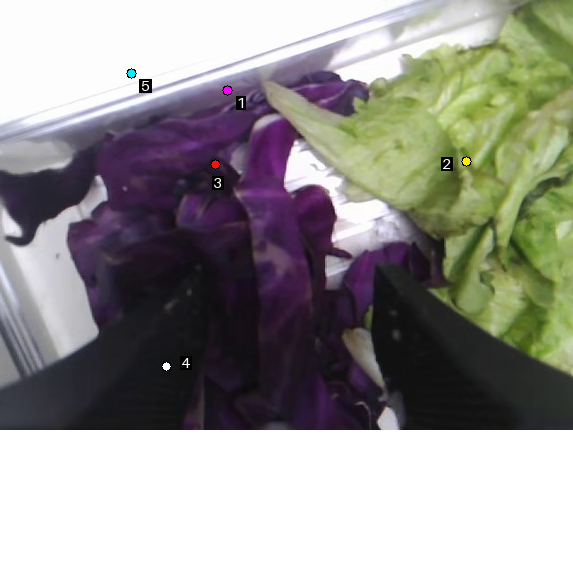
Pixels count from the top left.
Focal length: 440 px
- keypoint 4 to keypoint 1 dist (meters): 0.072
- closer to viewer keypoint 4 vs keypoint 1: keypoint 4
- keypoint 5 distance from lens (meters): 0.139
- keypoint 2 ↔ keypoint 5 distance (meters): 0.106
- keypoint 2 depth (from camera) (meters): 0.128
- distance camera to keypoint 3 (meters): 0.127
